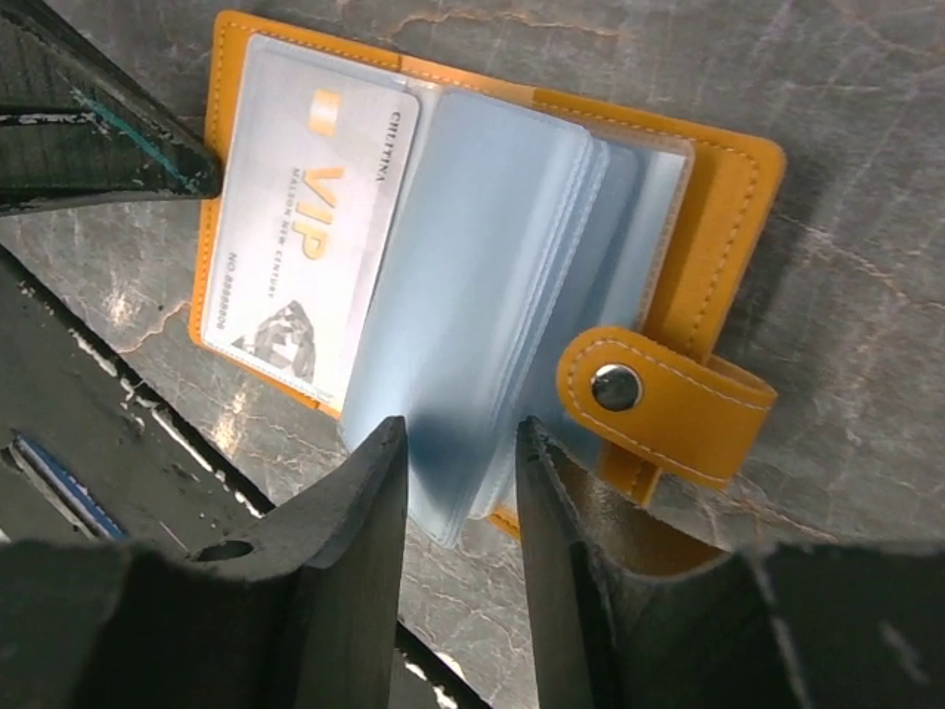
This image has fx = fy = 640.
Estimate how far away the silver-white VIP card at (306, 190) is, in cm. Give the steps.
Real size: about 8.8 cm
Edges: (261, 371), (336, 71)
Size in pixels = sqrt((336 - 261)^2 + (371 - 71)^2) = 309 px
Depth = focal length * real size / size in pixels = 640 * 8.8 / 309 = 18.2 cm
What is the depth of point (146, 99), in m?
0.174
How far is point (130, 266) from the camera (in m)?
0.229
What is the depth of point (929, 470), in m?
0.132
